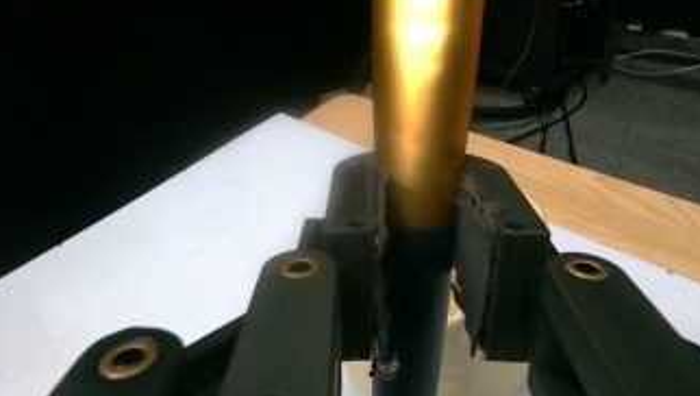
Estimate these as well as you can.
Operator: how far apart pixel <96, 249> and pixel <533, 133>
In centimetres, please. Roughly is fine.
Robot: about 136 cm
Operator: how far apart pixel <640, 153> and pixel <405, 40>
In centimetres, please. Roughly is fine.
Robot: about 149 cm
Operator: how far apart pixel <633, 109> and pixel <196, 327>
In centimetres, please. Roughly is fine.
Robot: about 158 cm
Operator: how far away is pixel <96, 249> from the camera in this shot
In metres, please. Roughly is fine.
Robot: about 0.41 m
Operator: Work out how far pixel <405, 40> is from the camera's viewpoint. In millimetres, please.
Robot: about 81 mm
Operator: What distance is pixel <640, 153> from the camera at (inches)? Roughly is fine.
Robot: about 52 in
